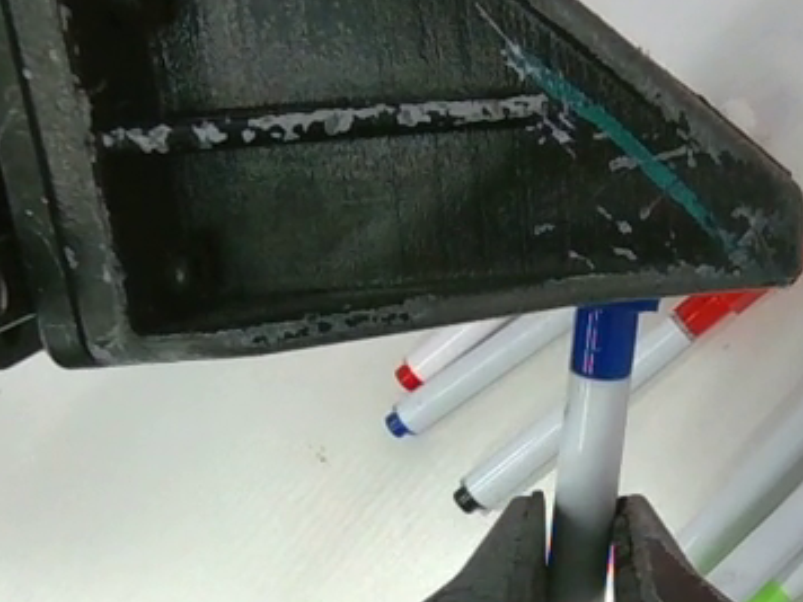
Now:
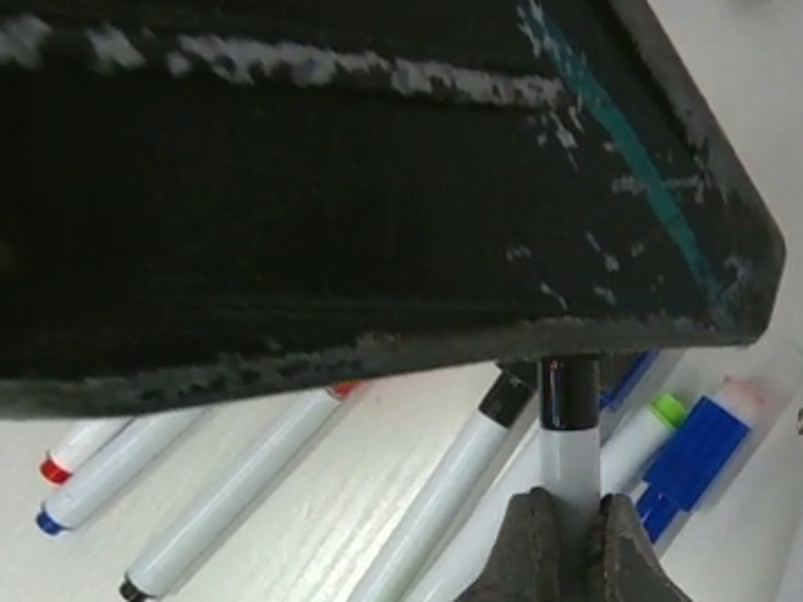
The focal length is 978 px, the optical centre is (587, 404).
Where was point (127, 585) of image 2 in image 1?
[461, 490]
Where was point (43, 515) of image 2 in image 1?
[393, 416]
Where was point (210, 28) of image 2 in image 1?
moved
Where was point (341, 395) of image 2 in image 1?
[692, 336]
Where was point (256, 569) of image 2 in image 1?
hidden
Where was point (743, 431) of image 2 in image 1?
out of view
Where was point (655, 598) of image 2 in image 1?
on the gripper
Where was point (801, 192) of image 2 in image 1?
out of view
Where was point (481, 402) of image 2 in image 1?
out of view
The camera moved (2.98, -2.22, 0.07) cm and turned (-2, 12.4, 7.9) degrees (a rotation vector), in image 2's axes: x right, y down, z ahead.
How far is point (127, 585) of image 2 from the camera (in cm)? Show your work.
Same point in image 1: (461, 490)
Lens distortion: small
Without the rotation = (461, 490) rotated by (2, -12.4, -7.9) degrees = (249, 492)
Disparity in x = 249 - 127 = 122 px
Pixels from centre = 249 - 587 = -338 px
Depth = (focal length · move right - pixels from centre · move ahead) / disparity = (978 · 2.98 - (-338) · 0.07) / 122 = (2914.44 - (-23.66)) / 122 = 2938.1 / 122 = 24.1 cm
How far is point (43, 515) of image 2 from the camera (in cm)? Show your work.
Same point in image 1: (393, 416)
Lens distortion: small
Without the rotation = (393, 416) rotated by (2, -12.4, -7.9) degrees = (162, 425)
Disparity in x = 162 - 43 = 119 px
Pixels from centre = 162 - 587 = -425 px
Depth = (focal length · move right - pixels from centre · move ahead) / disparity = (978 · 2.98 - (-425) · 0.07) / 119 = (2914.44 - (-29.75)) / 119 = 2944.19 / 119 = 24.7 cm
